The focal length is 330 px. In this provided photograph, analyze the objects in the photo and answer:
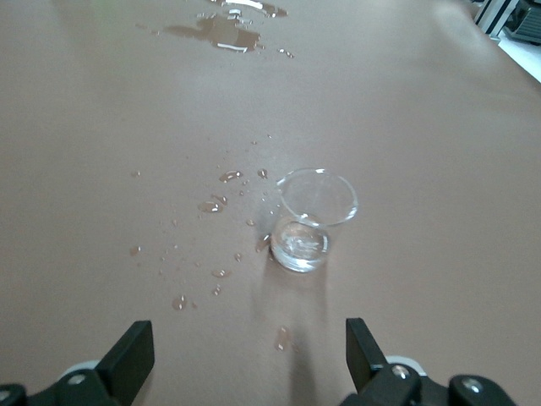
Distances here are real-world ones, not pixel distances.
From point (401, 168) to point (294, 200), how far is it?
156mm

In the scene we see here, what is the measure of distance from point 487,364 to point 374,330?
76 millimetres

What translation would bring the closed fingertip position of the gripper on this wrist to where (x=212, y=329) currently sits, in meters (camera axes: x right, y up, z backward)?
(-0.026, -0.018, -0.039)

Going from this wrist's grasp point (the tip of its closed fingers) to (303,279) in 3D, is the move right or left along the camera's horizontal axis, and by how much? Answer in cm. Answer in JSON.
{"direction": "right", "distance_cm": 3.3}

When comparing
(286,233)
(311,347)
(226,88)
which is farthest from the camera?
(226,88)

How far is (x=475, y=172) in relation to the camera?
34.4cm

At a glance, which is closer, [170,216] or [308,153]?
[170,216]

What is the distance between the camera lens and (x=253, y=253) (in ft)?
0.796

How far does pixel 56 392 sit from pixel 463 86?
55.8cm

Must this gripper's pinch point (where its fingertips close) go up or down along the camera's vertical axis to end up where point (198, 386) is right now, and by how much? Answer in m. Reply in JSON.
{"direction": "down", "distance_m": 0.042}

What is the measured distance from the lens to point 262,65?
43.2 centimetres

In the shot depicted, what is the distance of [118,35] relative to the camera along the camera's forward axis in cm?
43.5

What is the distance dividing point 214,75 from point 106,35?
0.164m

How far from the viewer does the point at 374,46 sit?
0.525 m

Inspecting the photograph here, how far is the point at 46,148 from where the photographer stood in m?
0.282

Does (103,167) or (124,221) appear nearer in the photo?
(124,221)

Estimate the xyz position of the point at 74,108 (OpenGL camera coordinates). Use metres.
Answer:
(-0.196, 0.095, -0.322)

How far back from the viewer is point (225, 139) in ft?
1.060

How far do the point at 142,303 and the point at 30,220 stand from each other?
10.9 cm

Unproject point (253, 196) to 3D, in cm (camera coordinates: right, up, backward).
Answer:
(-1.6, 0.7, -27.9)

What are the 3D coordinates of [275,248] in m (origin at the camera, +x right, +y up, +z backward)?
(0.002, -0.032, -0.238)

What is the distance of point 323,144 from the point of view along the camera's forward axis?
0.340m

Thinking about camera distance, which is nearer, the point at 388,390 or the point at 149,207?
the point at 388,390

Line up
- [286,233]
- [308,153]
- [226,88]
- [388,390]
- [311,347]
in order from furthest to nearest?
[226,88] → [308,153] → [286,233] → [311,347] → [388,390]

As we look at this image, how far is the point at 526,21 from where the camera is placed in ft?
2.144

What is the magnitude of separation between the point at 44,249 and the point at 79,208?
0.126ft

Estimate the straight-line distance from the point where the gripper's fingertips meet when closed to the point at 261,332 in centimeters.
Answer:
4.7
